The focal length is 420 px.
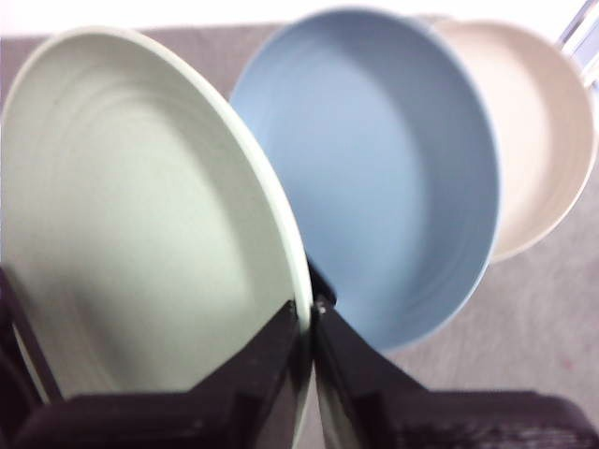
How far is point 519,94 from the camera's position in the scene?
1.148ft

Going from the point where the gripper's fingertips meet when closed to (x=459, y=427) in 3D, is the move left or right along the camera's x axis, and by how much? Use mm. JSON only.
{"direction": "right", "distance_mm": 19}

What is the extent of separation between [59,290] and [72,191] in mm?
53

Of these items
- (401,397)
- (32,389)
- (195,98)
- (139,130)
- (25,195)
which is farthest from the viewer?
(32,389)

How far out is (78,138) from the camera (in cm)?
17.2

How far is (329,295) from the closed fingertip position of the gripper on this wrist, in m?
0.127

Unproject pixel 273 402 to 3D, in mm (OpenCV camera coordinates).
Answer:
(-6, 35, 84)

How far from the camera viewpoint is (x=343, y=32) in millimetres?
249

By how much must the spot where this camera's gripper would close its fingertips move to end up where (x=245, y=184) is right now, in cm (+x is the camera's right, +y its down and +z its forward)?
(-2.0, -4.0, 0.4)

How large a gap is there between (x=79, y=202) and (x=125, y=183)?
3.2 cm

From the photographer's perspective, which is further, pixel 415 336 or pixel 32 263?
pixel 415 336

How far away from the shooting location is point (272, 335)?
103 millimetres

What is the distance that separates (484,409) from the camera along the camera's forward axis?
0.054 meters

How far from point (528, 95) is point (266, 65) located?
216 mm

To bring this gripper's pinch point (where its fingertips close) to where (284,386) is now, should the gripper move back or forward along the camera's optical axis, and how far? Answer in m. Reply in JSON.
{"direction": "back", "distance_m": 0.038}

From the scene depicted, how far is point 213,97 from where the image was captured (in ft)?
0.372

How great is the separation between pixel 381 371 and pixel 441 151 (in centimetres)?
16.2

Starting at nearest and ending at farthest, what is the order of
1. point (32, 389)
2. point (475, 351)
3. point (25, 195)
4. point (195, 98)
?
point (195, 98) < point (25, 195) < point (32, 389) < point (475, 351)

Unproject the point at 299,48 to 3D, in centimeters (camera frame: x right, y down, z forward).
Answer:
(-0.5, -11.2, 26.9)

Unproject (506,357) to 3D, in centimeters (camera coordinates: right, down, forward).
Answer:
(16.8, 11.2, 35.9)

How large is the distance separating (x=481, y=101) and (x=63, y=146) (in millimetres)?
182

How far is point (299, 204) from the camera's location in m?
0.295

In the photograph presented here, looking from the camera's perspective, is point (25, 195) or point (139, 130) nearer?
point (139, 130)

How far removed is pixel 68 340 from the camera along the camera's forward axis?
207mm

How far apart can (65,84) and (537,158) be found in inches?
12.99

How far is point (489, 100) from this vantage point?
362 millimetres

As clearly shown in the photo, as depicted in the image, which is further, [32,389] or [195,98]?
[32,389]
